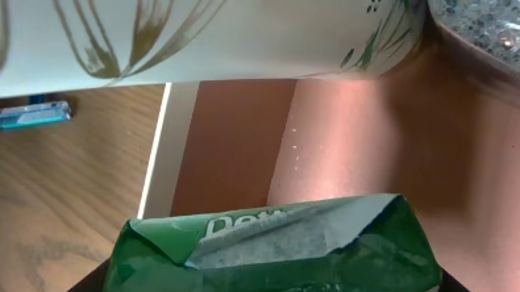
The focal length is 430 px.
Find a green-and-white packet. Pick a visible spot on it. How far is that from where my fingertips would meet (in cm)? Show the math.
Where the fingertips would meet: pixel (273, 282), depth ≈ 9.5 cm
Green-and-white packet: pixel (271, 272), depth ≈ 7.0 cm
Forward = object depth - fingertip depth = 7.0 - 9.5 = -2.5 cm
Right of the fingertips ≈ 0.0 cm
Down from the fingertips ≈ -1.1 cm
Distance = sqrt(forward^2 + right^2 + down^2) = sqrt((-2.5)^2 + 0.0^2 + (-1.1)^2) = 2.7 cm
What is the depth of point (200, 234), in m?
0.078
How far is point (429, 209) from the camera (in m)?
0.172
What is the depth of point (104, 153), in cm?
23.8
